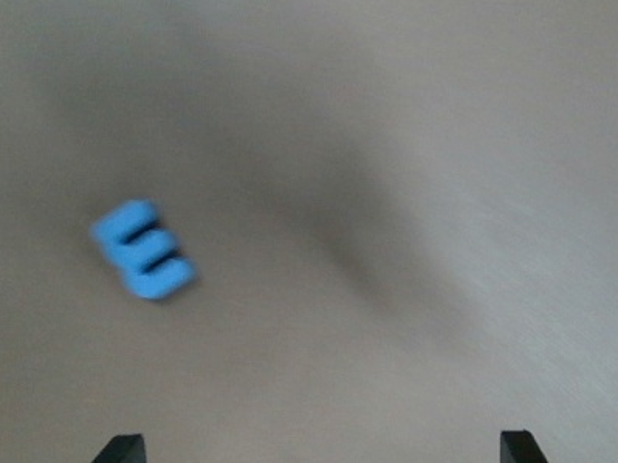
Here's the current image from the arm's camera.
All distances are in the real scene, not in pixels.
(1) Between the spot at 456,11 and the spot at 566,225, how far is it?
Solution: 9.4 cm
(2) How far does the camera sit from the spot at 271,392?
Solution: 25.0 cm
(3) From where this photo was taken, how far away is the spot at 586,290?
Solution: 23.0 cm
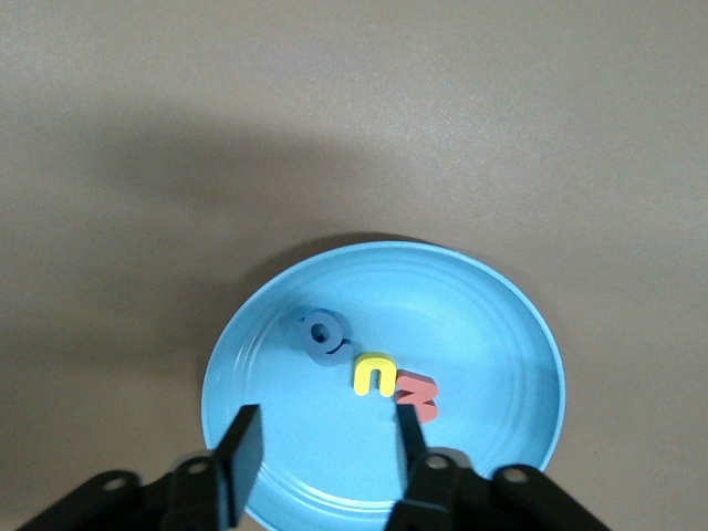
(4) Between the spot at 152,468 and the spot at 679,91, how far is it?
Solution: 36.4 cm
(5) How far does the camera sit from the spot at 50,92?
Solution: 20.6 cm
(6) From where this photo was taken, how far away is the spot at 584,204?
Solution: 22.9 cm
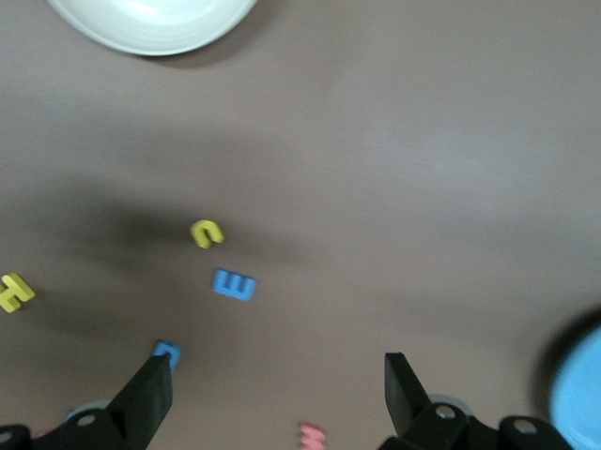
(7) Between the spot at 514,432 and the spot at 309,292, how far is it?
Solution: 27.6 cm
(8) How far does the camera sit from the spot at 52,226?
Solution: 35.1 cm
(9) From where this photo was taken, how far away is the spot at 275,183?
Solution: 34.1 cm
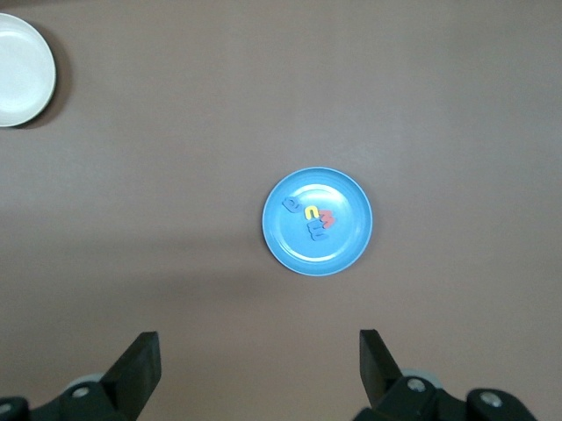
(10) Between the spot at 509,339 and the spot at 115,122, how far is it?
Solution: 85.2 cm
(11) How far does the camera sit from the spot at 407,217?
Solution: 63.0 cm
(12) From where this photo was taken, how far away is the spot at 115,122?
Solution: 62.9 cm
